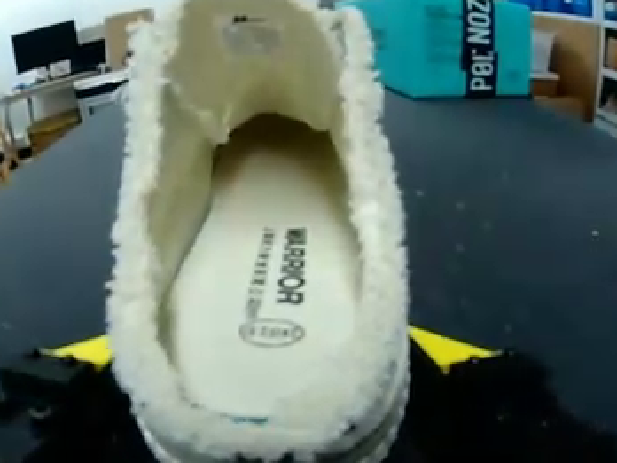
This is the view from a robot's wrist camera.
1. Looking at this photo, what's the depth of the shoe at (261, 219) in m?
0.139 m
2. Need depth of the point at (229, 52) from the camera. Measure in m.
0.128 m
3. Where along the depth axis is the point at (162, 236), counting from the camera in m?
0.101 m
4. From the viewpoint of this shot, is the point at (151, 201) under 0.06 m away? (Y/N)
N
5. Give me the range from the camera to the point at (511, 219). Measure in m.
0.189 m
